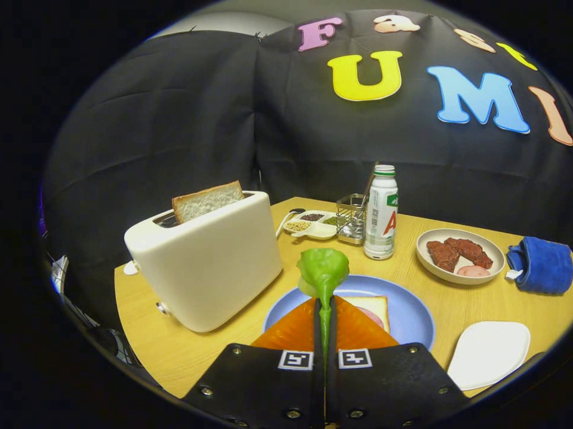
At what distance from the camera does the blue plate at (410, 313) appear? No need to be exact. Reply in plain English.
The blue plate at (410, 313) has a depth from the camera of 18 centimetres.
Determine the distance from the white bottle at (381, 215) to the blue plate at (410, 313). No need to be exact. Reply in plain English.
The estimated distance from the blue plate at (410, 313) to the white bottle at (381, 215) is 20 centimetres.
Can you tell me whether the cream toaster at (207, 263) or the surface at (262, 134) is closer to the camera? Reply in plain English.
Looking at the cream toaster at (207, 263) and the surface at (262, 134), what sits nearer the lens is the cream toaster at (207, 263).
